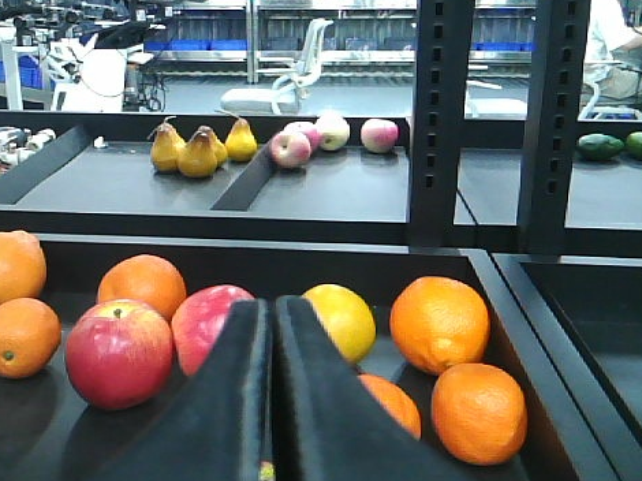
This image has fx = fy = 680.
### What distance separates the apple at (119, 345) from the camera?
The camera is 0.572m from the apple at (119, 345).

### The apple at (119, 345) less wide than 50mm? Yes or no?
no

